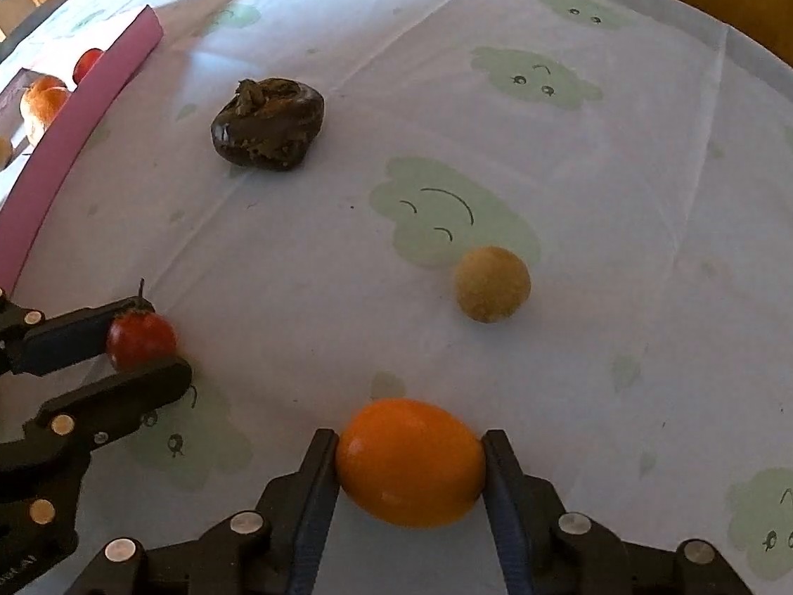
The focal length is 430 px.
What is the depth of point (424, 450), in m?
0.099
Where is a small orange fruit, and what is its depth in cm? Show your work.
Position in the image: (408, 461)
Edge pixels: (344, 430), (477, 497)
Size in pixels = √((477 − 344)² + (497 − 430)²) = 149 px
True size ≈ 3.7 cm
Depth = focal length × true size ÷ size in pixels = 430 × 3.7 ÷ 149 = 10.7 cm
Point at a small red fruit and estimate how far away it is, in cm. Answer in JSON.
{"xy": [138, 337], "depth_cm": 12.2}
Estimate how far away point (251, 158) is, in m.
0.154
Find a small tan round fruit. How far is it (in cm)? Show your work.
Position in the image: (490, 280)
Edge pixels: (455, 284), (530, 284)
Size in pixels = 530 − 455 = 75 px
True size ≈ 2.3 cm
Depth = focal length × true size ÷ size in pixels = 430 × 2.3 ÷ 75 = 13.2 cm
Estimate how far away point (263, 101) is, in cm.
15.1
